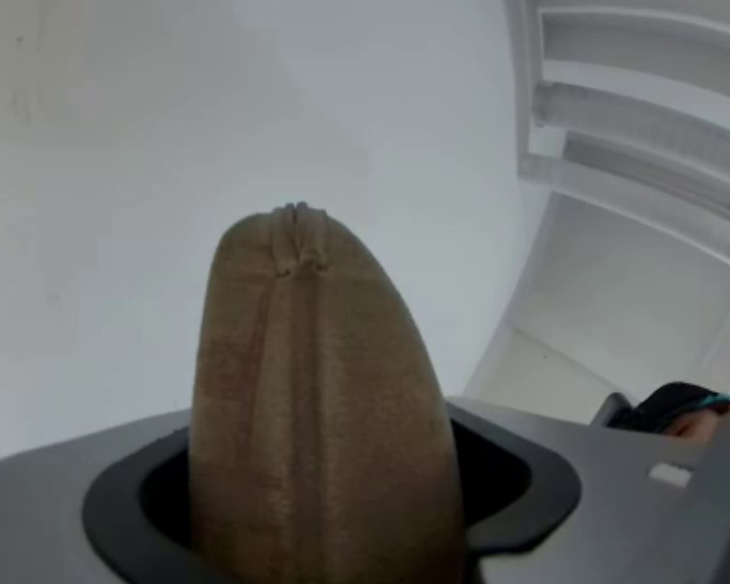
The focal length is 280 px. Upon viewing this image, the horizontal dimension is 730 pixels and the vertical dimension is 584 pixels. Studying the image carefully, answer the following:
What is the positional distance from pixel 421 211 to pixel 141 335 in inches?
22.05

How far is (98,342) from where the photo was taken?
27.2 cm

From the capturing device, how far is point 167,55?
190mm

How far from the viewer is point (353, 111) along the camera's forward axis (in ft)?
1.229

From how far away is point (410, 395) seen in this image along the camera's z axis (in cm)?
6.7

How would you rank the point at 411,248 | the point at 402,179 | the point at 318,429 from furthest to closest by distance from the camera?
the point at 411,248
the point at 402,179
the point at 318,429

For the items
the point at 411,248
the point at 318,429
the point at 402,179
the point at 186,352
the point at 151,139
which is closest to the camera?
the point at 318,429

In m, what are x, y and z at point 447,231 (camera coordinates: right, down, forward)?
(0.215, -0.153, 0.713)

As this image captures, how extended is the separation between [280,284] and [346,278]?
17 mm

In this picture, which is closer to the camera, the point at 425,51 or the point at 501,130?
the point at 425,51

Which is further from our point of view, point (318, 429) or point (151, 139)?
point (151, 139)

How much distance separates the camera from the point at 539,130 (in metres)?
0.899

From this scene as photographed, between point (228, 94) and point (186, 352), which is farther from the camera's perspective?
point (186, 352)

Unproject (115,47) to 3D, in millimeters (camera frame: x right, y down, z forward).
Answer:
(-237, -232, 152)

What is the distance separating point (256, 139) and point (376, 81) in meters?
0.218

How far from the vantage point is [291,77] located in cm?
29.0

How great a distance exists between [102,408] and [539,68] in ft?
4.620

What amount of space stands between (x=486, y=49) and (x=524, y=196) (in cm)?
65.3

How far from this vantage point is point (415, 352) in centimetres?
7.3

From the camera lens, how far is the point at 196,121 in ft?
0.810

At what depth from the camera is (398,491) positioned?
5.8 centimetres

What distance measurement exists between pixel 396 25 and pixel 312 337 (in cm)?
51.2

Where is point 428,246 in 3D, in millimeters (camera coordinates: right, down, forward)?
(156, -108, 678)
